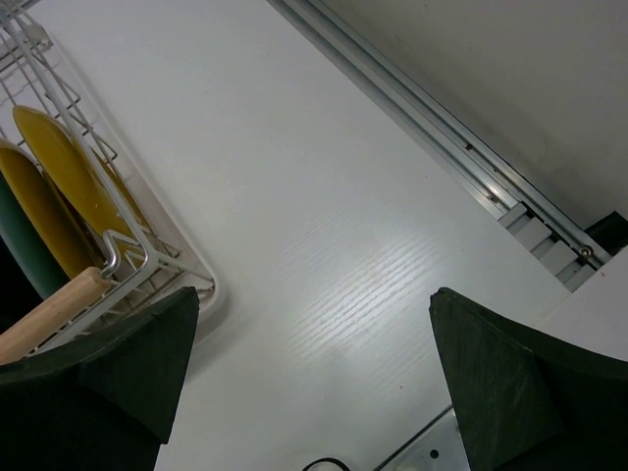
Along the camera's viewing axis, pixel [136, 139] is 41.8 cm out.
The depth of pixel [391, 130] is 38.5 cm.
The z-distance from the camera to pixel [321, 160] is 38.4 cm.
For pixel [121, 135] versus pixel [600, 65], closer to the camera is pixel [600, 65].
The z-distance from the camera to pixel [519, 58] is 29.8 cm.
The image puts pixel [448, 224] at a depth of 34.9 cm.
